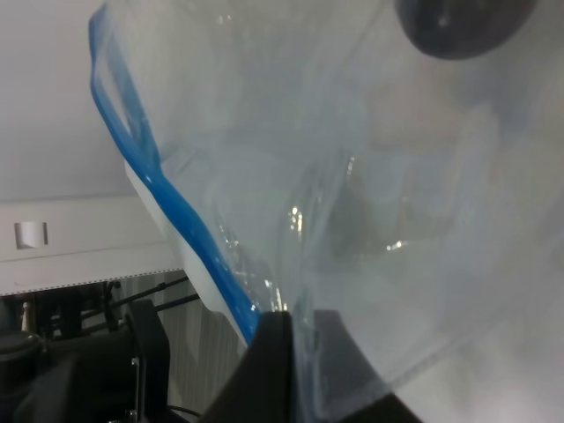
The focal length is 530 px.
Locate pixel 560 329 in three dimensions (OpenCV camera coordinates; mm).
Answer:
(105, 43, 201)

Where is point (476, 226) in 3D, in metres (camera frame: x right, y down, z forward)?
(0.091, 0.005, 0.248)

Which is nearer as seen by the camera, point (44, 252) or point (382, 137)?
point (382, 137)

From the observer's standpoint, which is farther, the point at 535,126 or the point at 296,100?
the point at 296,100

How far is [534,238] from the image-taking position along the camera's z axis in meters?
0.22

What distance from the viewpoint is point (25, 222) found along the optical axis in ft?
4.73

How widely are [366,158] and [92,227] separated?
1.29 meters

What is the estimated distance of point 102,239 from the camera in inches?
57.73

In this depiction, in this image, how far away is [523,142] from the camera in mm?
225

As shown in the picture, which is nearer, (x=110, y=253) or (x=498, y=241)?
(x=498, y=241)

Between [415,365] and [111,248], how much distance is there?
1307mm

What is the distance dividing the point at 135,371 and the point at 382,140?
0.38 metres

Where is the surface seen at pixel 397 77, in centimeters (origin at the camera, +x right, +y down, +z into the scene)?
(6.2, -7.3, 28.2)

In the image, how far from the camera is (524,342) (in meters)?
0.10

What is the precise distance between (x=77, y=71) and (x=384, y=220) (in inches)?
24.19

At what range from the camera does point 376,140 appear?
0.30 m

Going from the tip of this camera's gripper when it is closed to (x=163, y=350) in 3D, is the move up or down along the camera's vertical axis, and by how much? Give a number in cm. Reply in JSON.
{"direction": "down", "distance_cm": 11.0}

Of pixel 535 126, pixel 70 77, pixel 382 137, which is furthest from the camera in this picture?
pixel 70 77

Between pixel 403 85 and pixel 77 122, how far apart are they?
0.68 meters

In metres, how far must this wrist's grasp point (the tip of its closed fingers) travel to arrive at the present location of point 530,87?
0.16

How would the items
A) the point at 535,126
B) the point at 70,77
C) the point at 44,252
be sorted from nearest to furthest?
the point at 535,126, the point at 70,77, the point at 44,252

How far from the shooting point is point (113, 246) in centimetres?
147.1

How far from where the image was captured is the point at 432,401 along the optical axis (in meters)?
0.27

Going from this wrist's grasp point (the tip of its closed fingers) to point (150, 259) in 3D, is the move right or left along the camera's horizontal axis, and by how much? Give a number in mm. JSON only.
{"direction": "left", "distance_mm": 361}

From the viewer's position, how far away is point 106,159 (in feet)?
3.04

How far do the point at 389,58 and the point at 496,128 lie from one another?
77 mm

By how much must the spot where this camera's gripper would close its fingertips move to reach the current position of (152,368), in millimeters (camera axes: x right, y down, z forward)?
(-137, 129, 434)
